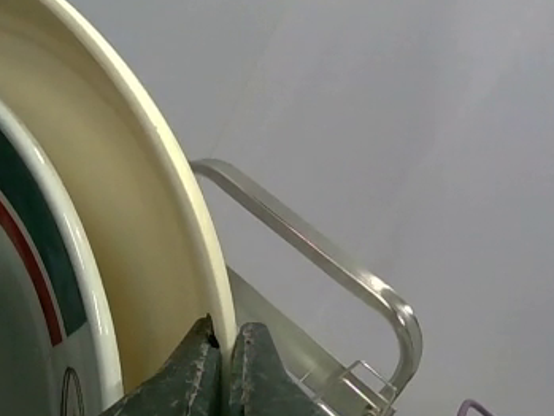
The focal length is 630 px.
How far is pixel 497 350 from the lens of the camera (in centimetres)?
74.9

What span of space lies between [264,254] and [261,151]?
0.461 feet

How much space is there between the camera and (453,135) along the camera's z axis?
722 millimetres

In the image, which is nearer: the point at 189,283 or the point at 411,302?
the point at 189,283

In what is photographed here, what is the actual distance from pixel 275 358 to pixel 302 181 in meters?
0.700

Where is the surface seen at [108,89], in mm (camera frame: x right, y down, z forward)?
(-40, -28, 148)

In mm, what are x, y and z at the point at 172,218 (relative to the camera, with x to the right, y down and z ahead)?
(-25, 3, 149)

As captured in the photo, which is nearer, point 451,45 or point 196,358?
point 196,358

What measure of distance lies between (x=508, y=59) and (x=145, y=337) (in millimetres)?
628

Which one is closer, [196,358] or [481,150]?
[196,358]

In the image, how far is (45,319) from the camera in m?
0.139

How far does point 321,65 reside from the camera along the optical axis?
2.524ft

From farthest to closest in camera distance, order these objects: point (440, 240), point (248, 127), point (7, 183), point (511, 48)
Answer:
point (248, 127), point (440, 240), point (511, 48), point (7, 183)

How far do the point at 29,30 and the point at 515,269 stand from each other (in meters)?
0.669

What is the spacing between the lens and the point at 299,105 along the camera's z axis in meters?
0.792

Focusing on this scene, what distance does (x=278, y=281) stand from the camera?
85.4 centimetres

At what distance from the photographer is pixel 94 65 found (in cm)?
14.8

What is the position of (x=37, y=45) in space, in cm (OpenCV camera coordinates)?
(-5.9, -4.0, 15.4)

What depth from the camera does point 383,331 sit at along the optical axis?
31.69 inches

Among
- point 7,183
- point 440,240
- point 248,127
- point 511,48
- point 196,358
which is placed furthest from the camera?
point 248,127

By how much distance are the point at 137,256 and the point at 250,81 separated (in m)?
0.681

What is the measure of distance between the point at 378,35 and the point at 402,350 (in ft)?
1.571

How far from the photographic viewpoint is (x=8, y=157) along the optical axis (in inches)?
5.64
